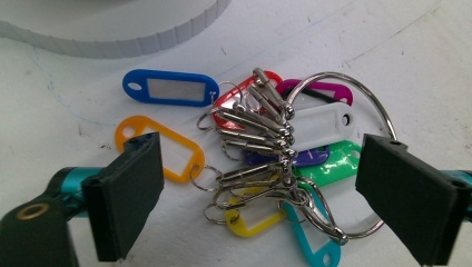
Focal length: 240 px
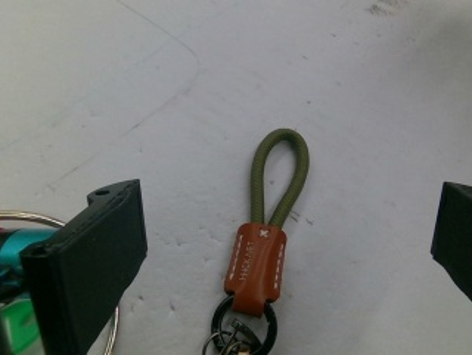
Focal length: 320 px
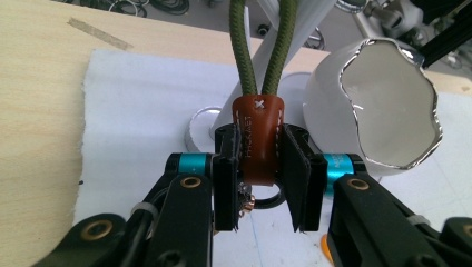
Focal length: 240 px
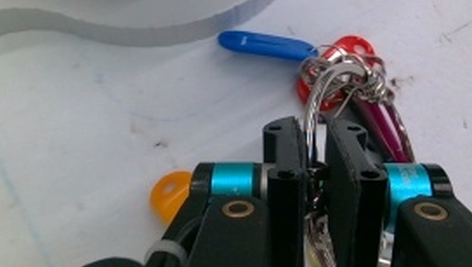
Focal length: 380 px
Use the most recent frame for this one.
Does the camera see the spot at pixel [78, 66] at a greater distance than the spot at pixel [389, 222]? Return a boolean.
true
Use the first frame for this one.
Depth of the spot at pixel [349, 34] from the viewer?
165mm
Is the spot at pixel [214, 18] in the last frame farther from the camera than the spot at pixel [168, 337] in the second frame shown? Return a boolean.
true
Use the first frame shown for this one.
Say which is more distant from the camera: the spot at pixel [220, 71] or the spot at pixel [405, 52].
the spot at pixel [405, 52]
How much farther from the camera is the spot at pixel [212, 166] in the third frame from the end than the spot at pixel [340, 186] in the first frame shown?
41mm
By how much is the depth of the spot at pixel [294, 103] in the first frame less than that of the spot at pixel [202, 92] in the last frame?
47mm
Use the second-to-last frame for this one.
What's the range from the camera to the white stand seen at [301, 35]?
107mm
